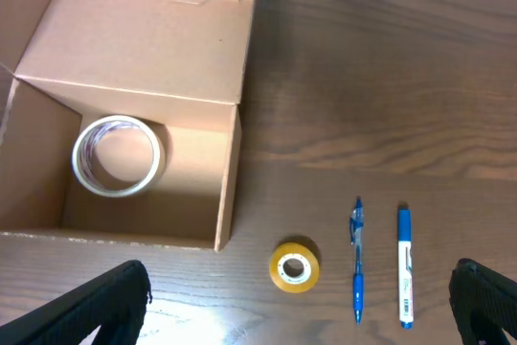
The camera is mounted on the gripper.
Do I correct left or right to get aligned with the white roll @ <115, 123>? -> left
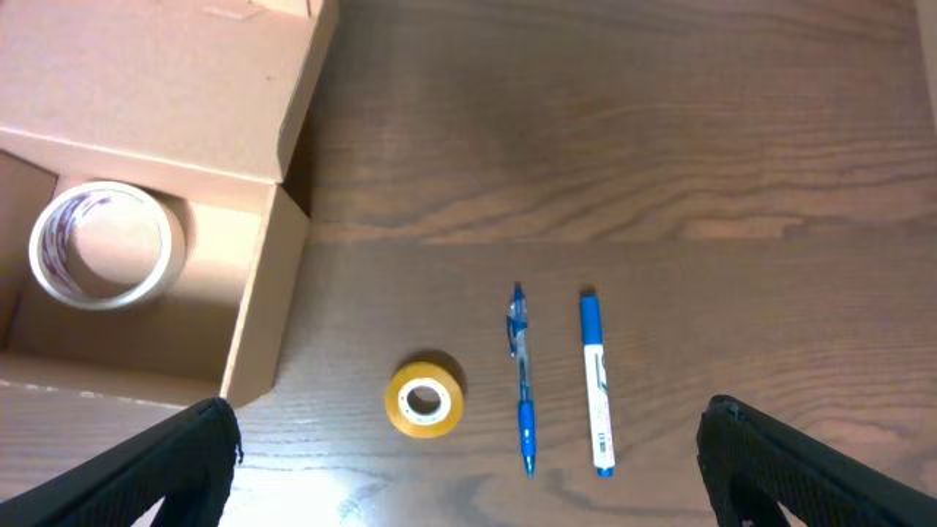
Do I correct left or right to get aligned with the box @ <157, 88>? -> left
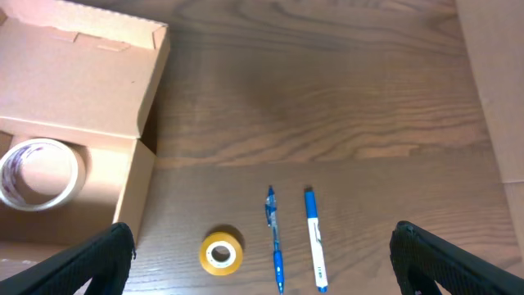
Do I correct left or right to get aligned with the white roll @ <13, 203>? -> left
